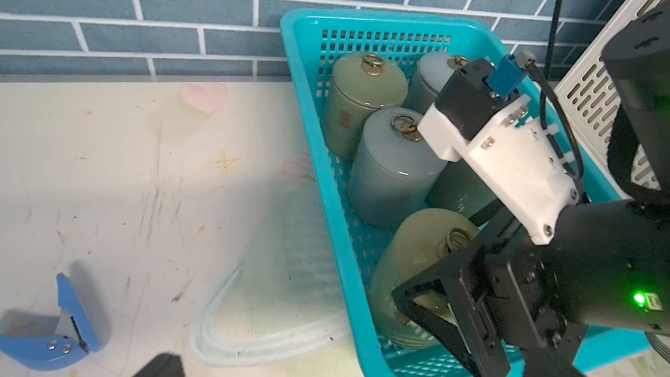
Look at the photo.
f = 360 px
The blue canister at <395, 170> — real length? Round it.
0.11 metres.
0.04 metres of clearance, enough for the blue canister at <395, 170>? (yes/no)
No.
Where along the depth axis is the blue canister at <395, 170>, counting from the camera? Round it.
0.30 metres.
